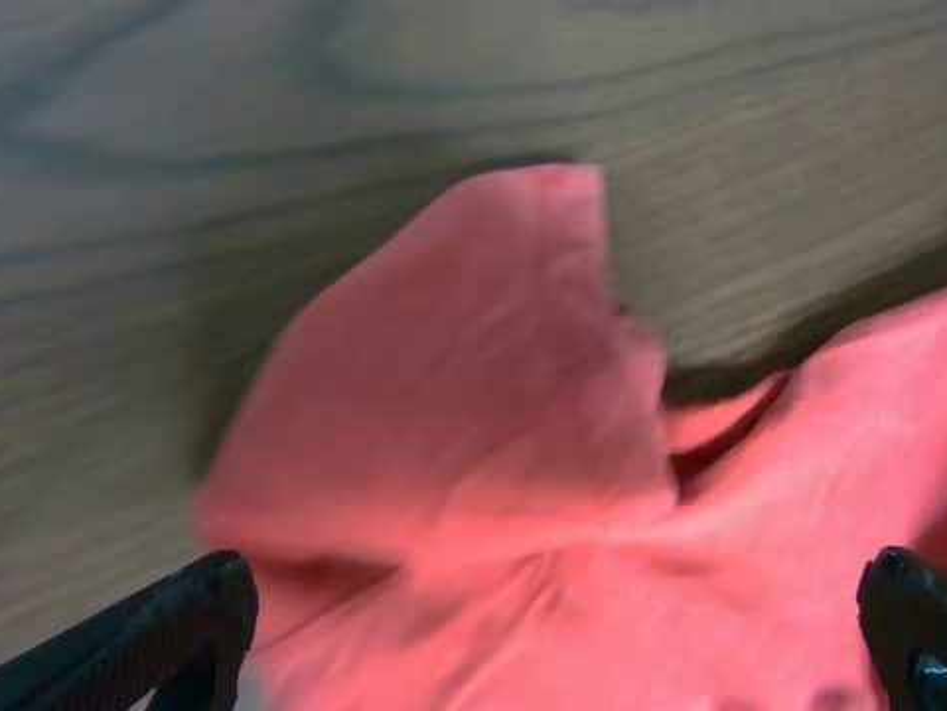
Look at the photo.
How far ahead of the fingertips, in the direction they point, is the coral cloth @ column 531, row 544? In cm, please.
5.8 centimetres

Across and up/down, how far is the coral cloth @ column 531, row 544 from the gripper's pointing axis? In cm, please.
left 0.7 centimetres and down 4.6 centimetres

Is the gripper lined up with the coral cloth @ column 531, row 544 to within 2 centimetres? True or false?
false

